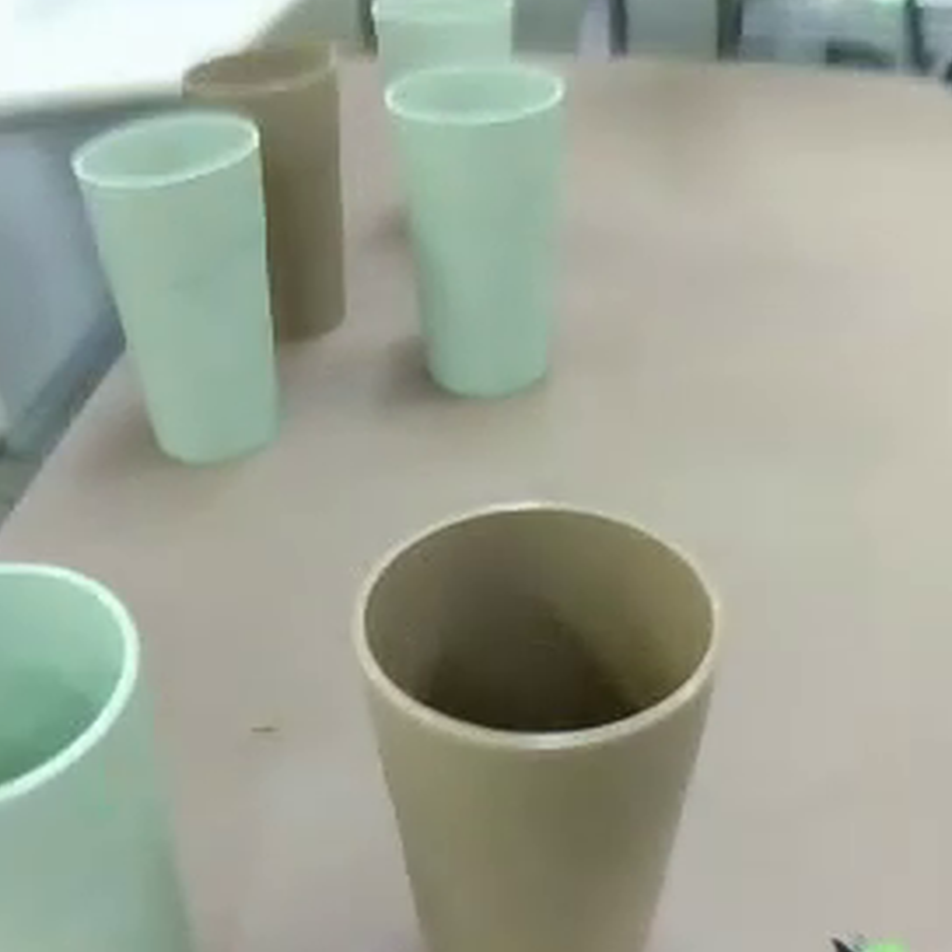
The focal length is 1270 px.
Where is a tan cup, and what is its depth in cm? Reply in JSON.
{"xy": [540, 768], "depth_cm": 26.8}
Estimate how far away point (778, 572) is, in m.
0.544
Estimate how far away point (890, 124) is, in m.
0.955
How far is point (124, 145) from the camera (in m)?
0.594
